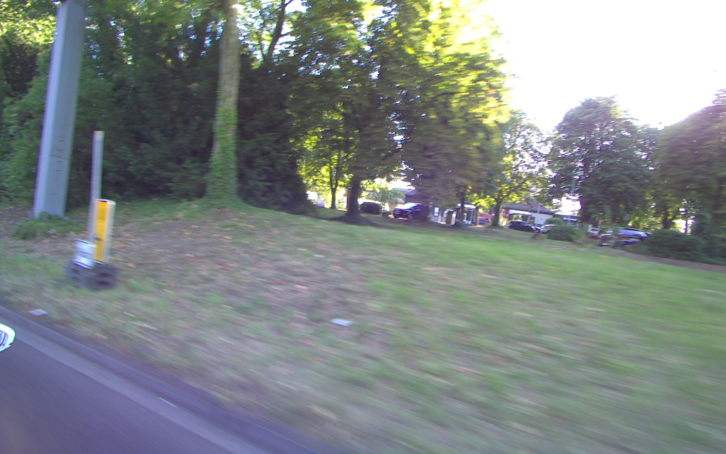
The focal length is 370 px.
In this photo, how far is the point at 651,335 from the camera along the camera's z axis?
4.40m

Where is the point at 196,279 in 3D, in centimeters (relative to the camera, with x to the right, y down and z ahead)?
(-273, 66, 606)

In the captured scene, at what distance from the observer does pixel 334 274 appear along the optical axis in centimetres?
627

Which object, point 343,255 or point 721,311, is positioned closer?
point 721,311

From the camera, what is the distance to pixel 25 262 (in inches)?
254

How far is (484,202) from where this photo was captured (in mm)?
48968

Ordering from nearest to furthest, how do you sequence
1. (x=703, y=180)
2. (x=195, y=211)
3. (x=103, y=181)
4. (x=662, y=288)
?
1. (x=662, y=288)
2. (x=195, y=211)
3. (x=103, y=181)
4. (x=703, y=180)

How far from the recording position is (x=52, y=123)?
8822 mm

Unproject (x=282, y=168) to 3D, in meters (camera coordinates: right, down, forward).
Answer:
(-3.01, -2.42, 13.63)

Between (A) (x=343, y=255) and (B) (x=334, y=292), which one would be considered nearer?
(B) (x=334, y=292)

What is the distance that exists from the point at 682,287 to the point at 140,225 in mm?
11374

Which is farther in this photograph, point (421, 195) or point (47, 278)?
point (421, 195)

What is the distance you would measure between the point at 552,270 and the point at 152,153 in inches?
426

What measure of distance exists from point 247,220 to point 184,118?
5239mm

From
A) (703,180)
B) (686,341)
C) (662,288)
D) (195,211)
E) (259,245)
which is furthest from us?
(703,180)

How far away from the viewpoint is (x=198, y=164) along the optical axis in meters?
11.9

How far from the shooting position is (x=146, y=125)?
1224cm

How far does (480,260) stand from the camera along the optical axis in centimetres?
717

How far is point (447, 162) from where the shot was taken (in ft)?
42.8

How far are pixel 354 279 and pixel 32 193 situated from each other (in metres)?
10.4

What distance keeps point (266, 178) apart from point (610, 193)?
36025 millimetres

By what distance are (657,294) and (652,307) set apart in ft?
2.09

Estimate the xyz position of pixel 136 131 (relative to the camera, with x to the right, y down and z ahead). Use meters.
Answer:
(-7.73, -3.44, 12.63)
